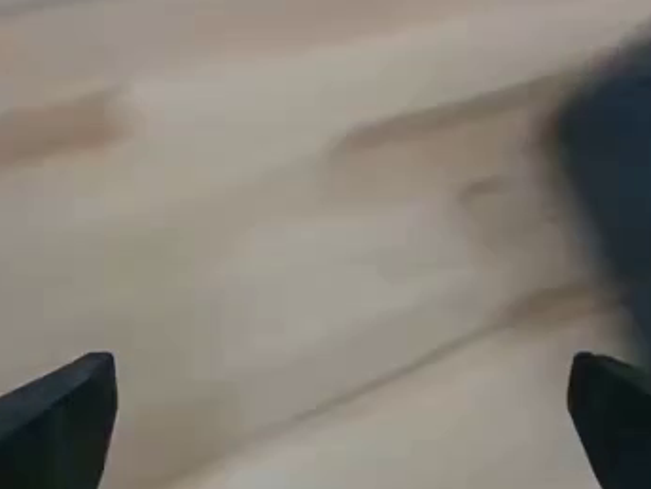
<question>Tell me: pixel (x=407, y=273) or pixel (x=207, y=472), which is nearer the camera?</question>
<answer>Pixel (x=207, y=472).</answer>
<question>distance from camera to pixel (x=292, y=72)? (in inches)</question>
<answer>About 11.9 inches.</answer>
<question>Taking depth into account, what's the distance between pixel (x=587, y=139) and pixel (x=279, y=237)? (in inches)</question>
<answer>About 7.0 inches.</answer>
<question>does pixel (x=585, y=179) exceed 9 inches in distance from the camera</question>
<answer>Yes.</answer>
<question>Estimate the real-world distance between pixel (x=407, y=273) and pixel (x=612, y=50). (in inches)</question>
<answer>About 7.7 inches.</answer>
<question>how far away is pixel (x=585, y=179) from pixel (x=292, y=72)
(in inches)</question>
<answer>About 6.6 inches.</answer>
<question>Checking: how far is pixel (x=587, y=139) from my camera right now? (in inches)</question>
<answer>About 13.3 inches.</answer>
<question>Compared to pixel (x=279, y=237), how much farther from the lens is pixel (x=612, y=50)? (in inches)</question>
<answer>About 3.6 inches.</answer>
